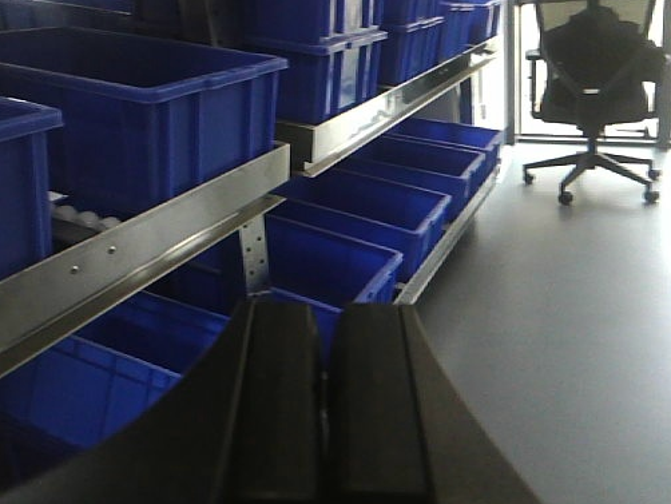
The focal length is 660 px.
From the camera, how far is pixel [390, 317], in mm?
113 millimetres
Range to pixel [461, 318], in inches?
80.1 inches
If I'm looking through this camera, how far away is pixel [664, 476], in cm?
139.4 centimetres
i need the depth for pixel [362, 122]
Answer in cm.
139.7 centimetres
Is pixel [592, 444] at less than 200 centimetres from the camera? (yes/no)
yes
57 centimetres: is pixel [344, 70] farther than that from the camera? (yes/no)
yes
